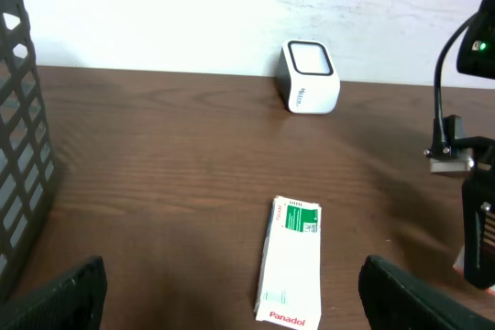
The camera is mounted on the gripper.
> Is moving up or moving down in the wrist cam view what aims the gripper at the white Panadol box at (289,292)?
Down.
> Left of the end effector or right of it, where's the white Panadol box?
Right.
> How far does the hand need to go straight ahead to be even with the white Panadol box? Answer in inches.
4.3 inches.
